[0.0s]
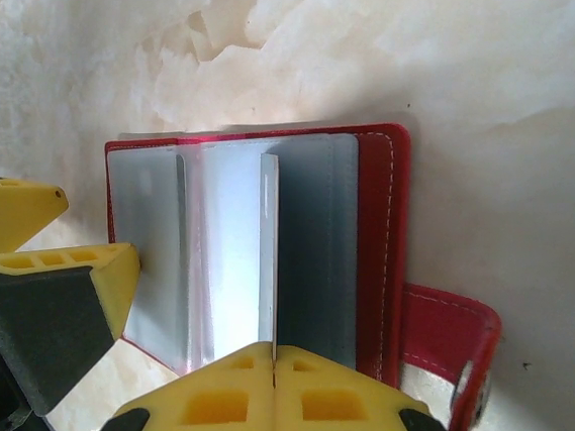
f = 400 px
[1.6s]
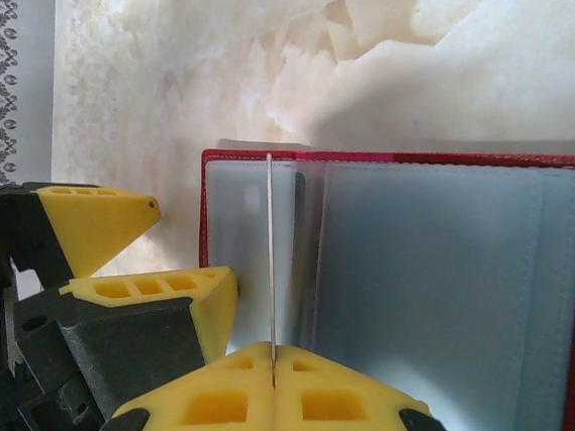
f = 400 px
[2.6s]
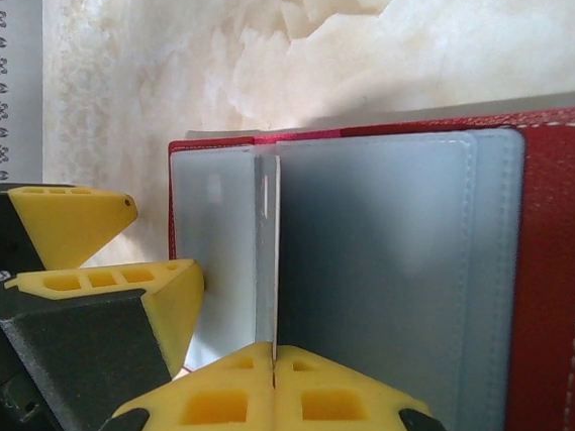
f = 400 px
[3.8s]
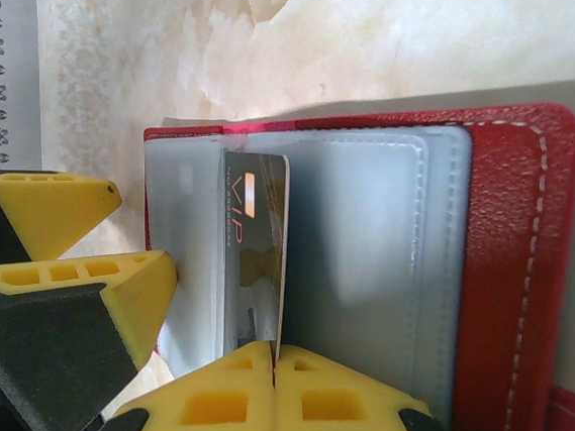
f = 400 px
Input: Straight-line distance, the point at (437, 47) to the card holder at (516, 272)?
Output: My estimate is 42 millimeters.
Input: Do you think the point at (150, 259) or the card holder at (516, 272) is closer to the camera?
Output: That would be the card holder at (516, 272).
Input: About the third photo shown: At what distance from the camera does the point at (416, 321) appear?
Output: Estimated at 87 millimeters.
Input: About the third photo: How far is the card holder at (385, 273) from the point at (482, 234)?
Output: Looks like 24 millimeters.
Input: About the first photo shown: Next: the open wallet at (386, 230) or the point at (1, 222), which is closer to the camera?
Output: That's the open wallet at (386, 230).
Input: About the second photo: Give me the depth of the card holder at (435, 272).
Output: Estimated at 95 millimeters.
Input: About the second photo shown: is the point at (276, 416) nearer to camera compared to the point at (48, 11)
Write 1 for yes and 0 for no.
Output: 1
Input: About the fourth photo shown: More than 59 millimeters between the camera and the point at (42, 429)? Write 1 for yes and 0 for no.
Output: 1
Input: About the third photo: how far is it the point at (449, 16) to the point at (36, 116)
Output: My estimate is 613 millimeters.
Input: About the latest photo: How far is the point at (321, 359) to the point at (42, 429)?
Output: Best guess: 95 millimeters.
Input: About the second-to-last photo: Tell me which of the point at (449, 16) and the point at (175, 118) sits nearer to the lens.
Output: It's the point at (449, 16).
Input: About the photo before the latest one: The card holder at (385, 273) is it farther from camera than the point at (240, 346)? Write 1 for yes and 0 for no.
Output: 0
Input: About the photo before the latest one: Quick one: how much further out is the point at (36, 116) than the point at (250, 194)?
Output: Close to 417 millimeters.
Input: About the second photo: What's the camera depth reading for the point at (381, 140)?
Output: Its depth is about 117 millimeters.
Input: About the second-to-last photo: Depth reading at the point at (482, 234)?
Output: 75 millimeters, roughly.
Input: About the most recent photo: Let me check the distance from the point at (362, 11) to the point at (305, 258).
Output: About 56 millimeters.
